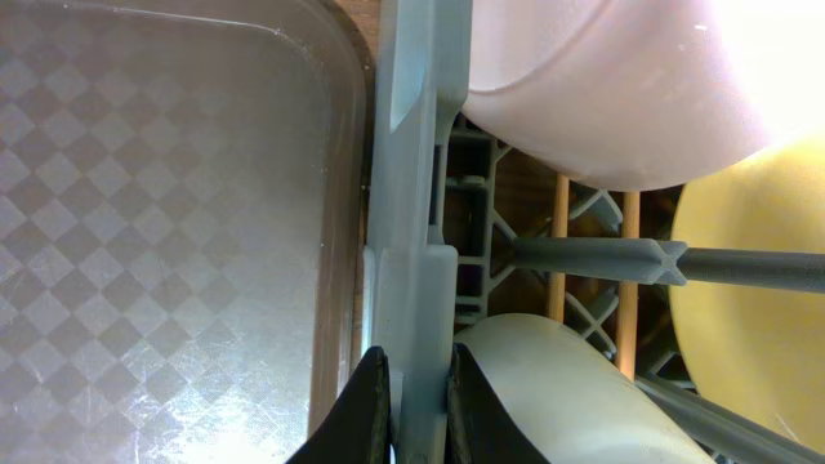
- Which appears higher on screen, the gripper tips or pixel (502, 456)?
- The gripper tips
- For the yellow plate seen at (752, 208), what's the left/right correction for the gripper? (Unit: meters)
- Right by 0.14 m
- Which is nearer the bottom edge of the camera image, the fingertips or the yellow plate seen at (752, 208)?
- The fingertips
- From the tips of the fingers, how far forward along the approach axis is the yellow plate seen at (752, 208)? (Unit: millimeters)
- 86 mm
